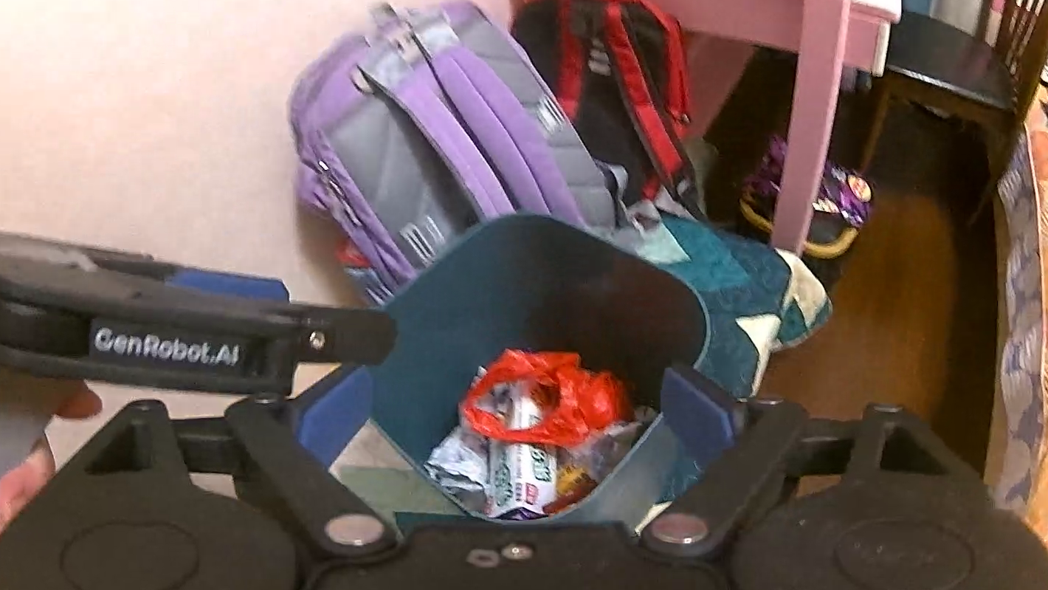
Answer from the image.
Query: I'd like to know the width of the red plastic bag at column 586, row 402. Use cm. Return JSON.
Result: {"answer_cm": 8.0}
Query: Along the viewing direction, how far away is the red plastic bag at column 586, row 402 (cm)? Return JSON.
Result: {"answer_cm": 45.6}
